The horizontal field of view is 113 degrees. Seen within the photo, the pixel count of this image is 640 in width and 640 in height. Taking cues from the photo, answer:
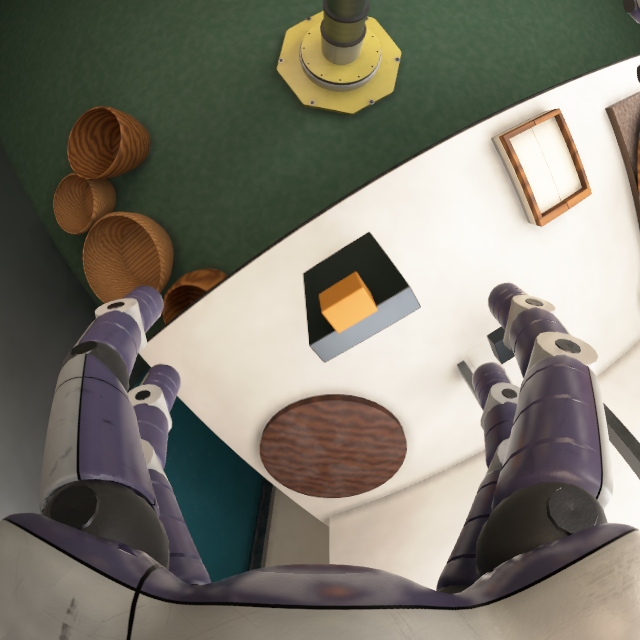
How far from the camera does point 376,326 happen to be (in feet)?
1.165

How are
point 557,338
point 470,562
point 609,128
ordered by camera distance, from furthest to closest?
point 609,128 → point 557,338 → point 470,562

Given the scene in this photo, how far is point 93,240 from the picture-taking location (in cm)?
137.2

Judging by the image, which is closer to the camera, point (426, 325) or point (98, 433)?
point (98, 433)

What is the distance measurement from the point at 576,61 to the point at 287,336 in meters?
2.294

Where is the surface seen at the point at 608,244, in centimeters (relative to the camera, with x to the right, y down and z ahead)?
(81.5, -21.3, 63.9)

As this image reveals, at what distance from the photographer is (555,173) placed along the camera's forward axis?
548 mm

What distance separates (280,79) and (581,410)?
169.6cm

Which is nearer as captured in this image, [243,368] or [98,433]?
[98,433]

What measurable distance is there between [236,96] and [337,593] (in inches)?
68.34

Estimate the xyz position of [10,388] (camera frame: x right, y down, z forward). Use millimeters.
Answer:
(-1414, 313, 970)

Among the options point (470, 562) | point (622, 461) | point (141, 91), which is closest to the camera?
point (470, 562)

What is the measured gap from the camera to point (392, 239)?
0.667m

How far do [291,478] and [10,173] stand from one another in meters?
2.539

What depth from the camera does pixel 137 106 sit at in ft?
4.172

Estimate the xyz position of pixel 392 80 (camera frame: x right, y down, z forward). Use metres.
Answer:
(0.342, -1.128, 1.206)

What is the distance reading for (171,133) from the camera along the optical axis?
1.350 meters

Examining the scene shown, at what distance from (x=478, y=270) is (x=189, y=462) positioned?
5.335ft

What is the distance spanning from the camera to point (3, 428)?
2.794 feet

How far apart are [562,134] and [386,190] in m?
0.461

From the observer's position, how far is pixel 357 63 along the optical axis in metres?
1.090

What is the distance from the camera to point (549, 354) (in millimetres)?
96

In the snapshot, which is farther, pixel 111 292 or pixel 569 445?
pixel 111 292
